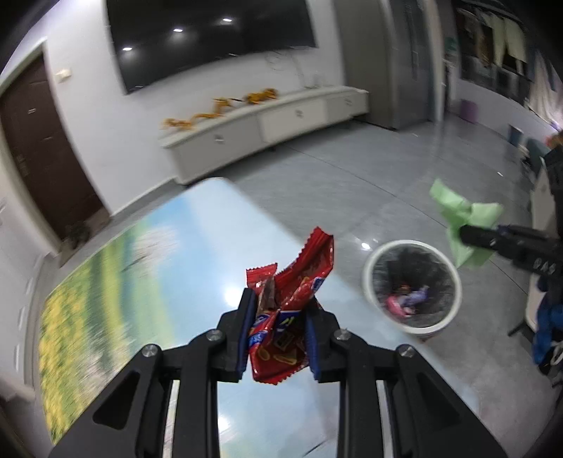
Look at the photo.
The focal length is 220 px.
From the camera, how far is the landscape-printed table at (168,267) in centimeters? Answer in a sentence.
The camera depth at the landscape-printed table at (168,267) is 28.5 centimetres.
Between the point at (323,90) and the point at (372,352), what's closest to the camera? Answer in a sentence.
In this photo, of the point at (323,90) and the point at (372,352), the one closer to the camera is the point at (372,352).
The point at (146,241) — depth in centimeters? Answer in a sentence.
The picture puts the point at (146,241) at a depth of 33.9 centimetres.
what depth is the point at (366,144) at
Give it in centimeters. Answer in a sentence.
The camera depth at the point at (366,144) is 152.1 centimetres.
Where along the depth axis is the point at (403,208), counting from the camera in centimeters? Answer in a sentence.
The point at (403,208) is at a depth of 94.6 centimetres.
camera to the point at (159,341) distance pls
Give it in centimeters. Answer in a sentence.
The z-distance from the camera to the point at (159,341) is 20.5 centimetres.
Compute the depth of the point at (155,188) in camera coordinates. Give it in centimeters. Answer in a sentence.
The range from the camera to the point at (155,188) is 140.6 centimetres.
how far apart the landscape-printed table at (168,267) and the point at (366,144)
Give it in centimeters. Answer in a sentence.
The estimated distance from the point at (366,144) to the landscape-printed table at (168,267) is 170.5 centimetres.
